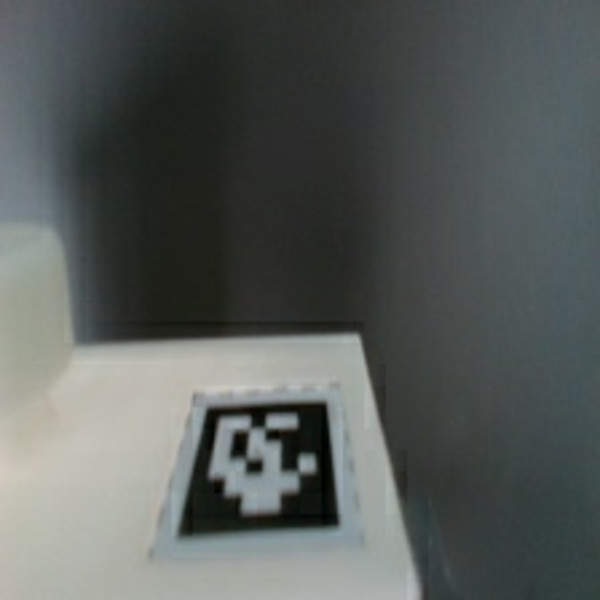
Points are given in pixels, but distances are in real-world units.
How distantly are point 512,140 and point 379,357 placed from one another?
54mm

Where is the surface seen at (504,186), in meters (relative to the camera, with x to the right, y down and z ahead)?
(0.060, -0.018, 0.128)

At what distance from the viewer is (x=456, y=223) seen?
0.129 m

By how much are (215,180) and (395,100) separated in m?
0.053

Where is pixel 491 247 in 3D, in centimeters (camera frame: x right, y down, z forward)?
(5.8, -0.8, 13.1)

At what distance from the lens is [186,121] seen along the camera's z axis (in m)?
0.118

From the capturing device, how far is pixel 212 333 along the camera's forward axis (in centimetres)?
12.9

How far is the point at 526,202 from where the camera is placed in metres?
0.129

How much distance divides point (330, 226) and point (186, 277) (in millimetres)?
44

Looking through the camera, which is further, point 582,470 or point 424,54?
point 582,470

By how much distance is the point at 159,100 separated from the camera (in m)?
0.117

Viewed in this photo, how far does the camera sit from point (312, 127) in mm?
121

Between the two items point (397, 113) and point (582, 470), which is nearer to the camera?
point (397, 113)

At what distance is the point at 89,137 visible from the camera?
117 mm

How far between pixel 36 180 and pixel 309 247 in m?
0.077

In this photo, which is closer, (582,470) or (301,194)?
(301,194)

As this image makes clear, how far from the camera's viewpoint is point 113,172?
0.119m

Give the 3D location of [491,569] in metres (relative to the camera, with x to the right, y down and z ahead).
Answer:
(0.067, 0.055, 0.152)

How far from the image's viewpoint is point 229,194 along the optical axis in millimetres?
123

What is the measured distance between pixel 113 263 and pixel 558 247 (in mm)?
135
